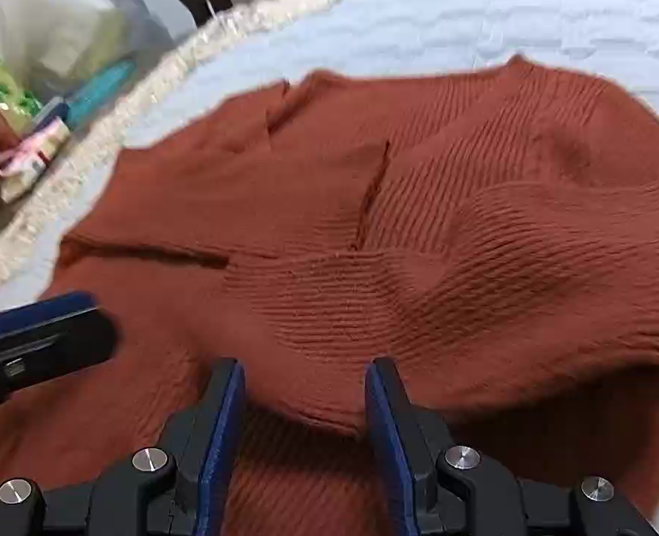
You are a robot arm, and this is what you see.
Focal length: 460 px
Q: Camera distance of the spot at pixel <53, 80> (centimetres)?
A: About 74.1 centimetres.
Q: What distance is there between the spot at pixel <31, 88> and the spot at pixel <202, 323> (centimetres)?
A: I'd say 89.3 centimetres.
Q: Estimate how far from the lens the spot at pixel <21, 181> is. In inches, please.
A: 19.1 inches from the camera.
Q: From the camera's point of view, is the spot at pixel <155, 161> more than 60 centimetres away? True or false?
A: False
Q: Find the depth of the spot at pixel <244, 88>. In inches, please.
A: The spot at pixel <244, 88> sits about 14.7 inches away.
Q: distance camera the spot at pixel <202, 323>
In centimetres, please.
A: Roughly 19.3 centimetres from the viewpoint.
